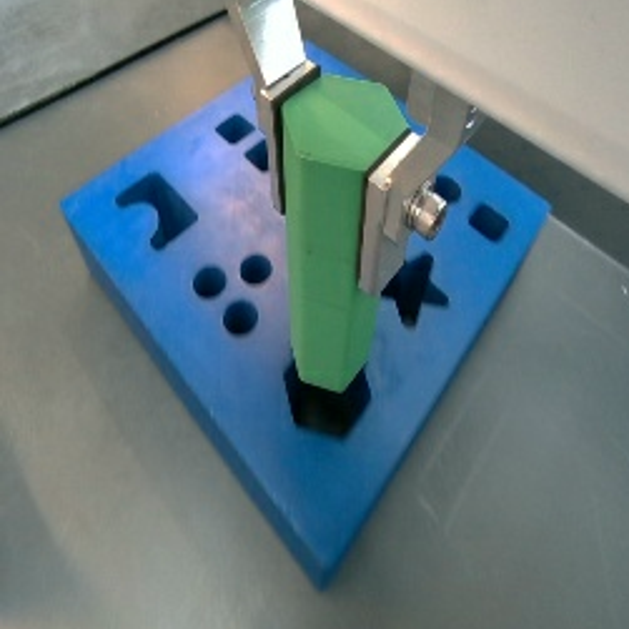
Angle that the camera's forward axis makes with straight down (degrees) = 36
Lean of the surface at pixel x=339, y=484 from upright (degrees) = 89
